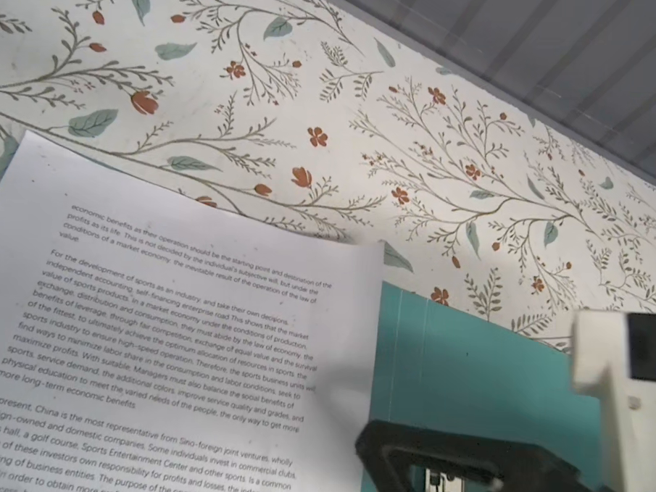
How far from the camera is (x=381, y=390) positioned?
0.294 metres

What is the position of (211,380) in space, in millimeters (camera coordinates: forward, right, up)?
(257, -61, -68)

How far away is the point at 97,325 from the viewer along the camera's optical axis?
0.248 meters

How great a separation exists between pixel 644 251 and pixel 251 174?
41.2 centimetres

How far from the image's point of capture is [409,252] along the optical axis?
0.357m

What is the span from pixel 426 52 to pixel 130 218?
12.69 inches

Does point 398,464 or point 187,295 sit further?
point 187,295

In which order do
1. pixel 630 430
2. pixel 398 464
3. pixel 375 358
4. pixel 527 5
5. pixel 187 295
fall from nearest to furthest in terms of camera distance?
1. pixel 630 430
2. pixel 398 464
3. pixel 187 295
4. pixel 375 358
5. pixel 527 5

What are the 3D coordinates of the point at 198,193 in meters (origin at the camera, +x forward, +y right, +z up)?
(0.309, -0.077, 0.028)

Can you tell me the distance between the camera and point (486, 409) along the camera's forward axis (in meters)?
0.317

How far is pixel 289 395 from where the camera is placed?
0.269 m

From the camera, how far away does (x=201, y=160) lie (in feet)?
1.052

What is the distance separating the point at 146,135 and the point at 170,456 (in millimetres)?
180

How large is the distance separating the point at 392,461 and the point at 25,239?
0.207 meters

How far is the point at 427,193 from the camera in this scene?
0.394 metres

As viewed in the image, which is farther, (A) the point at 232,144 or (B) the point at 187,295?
(A) the point at 232,144

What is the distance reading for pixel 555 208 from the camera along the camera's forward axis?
1.509ft

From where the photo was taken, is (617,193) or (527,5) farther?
(617,193)

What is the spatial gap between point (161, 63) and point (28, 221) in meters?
0.137

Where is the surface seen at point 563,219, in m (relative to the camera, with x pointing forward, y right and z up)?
(0.456, 0.224, 0.022)

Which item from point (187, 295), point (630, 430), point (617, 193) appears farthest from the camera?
point (617, 193)

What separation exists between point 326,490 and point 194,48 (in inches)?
11.28

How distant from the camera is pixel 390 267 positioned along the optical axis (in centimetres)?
34.4
